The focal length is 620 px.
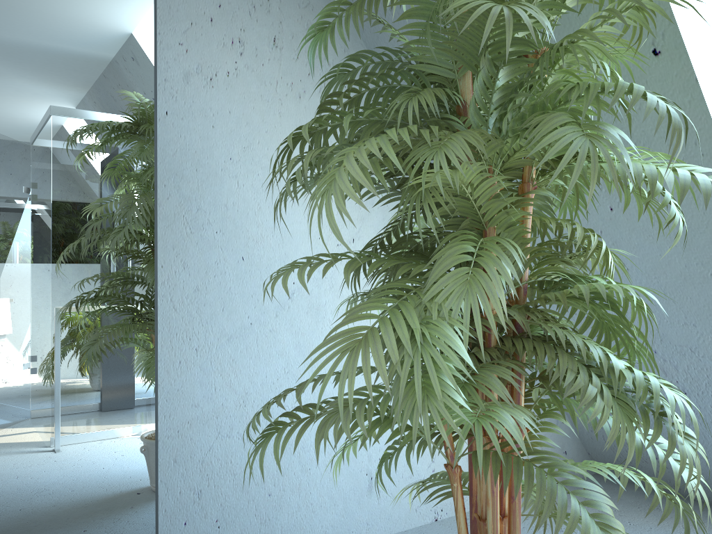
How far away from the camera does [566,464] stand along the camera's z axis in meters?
1.11

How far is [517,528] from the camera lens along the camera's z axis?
1.23 m

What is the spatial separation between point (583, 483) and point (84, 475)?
4.70ft

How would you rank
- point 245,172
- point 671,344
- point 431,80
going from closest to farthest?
point 431,80, point 245,172, point 671,344

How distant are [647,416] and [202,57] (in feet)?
5.57

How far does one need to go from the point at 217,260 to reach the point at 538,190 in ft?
3.82

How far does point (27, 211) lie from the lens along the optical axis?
176 centimetres

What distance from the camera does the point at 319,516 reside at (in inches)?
88.4

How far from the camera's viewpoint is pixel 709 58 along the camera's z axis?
168 centimetres

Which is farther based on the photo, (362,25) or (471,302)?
(362,25)

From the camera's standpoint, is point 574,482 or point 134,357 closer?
point 574,482

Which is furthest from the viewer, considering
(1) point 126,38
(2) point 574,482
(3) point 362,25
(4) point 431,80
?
(1) point 126,38

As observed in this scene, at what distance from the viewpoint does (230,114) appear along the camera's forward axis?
2.09m

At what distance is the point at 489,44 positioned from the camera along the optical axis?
1150 millimetres

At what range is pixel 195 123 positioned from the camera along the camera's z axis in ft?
6.64

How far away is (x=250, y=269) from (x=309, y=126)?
3.48 feet

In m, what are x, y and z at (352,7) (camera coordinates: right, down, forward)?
(-0.01, -0.60, 1.42)

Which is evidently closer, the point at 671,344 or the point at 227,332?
the point at 227,332

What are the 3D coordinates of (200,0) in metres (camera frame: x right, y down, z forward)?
(-0.52, -0.88, 2.05)

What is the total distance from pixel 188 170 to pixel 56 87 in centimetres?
44

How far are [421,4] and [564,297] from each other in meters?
0.62

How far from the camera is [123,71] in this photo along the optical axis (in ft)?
6.28

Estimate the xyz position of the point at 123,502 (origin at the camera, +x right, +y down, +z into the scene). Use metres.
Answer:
(-0.71, 0.72, 1.88)
